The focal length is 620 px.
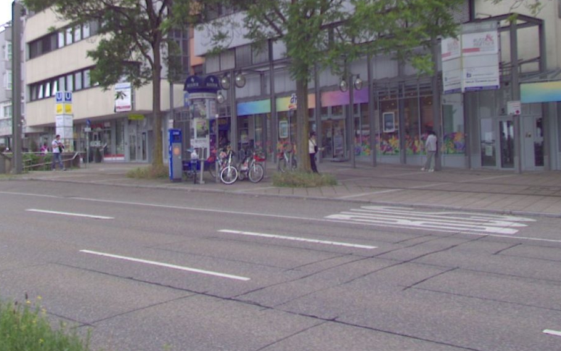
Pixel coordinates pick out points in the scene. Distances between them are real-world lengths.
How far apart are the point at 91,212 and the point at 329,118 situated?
68.5ft

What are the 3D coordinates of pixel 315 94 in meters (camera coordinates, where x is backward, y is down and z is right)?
(-34.06, -4.38, 1.86)

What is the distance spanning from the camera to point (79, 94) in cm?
4632

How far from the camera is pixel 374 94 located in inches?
1108

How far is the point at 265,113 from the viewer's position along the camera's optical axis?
1328 inches

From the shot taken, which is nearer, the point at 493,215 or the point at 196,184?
the point at 493,215

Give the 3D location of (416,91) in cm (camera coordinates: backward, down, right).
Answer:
(-2905, -381, 625)

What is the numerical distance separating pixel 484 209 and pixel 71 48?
40.3 meters

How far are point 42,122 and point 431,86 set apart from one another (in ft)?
123

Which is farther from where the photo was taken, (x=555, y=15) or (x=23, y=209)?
(x=555, y=15)

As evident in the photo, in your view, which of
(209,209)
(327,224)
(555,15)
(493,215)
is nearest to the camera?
(327,224)

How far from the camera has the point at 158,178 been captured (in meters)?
23.6

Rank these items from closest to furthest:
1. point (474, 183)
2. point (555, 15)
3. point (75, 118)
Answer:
1. point (474, 183)
2. point (555, 15)
3. point (75, 118)

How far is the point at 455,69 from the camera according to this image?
24.4m

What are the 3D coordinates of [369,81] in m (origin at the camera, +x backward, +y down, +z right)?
(-30.92, -4.58, 4.38)

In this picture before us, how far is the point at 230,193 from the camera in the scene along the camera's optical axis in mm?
18507

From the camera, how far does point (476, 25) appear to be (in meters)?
23.7

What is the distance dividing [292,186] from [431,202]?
532 cm

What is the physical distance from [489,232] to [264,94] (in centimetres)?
2655

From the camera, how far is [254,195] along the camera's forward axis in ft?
59.2

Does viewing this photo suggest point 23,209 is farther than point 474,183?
No

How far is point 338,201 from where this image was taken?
1651 cm

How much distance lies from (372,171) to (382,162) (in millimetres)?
4845
